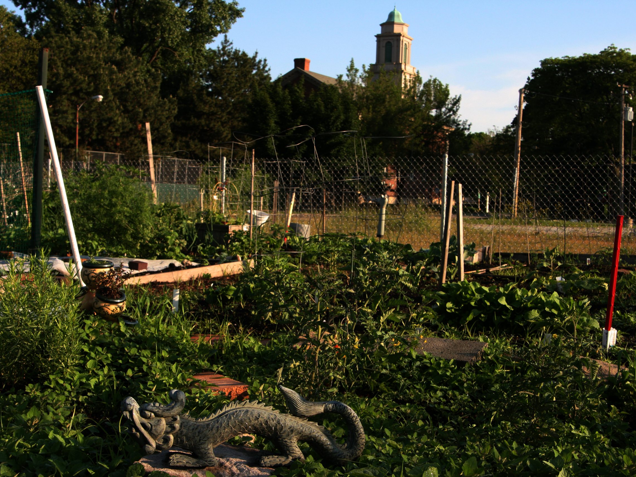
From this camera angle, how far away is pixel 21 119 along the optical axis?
23.7ft

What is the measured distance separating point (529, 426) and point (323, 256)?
14.4 feet

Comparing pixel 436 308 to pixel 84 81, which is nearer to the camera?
pixel 436 308

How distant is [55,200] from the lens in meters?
8.27

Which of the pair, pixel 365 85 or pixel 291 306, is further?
pixel 365 85

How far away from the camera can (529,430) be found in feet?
7.55

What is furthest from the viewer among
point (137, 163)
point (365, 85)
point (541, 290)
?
point (365, 85)

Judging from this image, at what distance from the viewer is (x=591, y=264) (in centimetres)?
667

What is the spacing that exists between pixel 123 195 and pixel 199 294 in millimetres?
2820

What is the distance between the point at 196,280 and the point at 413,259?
254cm

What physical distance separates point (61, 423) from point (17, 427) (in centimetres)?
18

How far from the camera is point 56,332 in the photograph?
2.67 metres

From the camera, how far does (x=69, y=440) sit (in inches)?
88.2

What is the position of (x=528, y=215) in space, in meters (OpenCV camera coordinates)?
(4.16, -0.45, 10.35)

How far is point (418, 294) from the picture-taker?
5.11 meters

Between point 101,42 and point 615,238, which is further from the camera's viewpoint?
point 101,42

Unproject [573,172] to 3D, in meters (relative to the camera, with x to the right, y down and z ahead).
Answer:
(8.93, -2.30, 18.35)

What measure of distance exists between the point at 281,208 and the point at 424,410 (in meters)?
13.0

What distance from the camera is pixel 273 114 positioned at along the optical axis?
932 inches

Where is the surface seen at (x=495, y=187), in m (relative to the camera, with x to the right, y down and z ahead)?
(4.39, -1.26, 12.97)

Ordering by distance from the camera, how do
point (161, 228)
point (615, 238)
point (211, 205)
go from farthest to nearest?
point (211, 205), point (161, 228), point (615, 238)

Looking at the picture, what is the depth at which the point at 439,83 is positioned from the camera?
35.9m

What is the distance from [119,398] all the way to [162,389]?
223mm
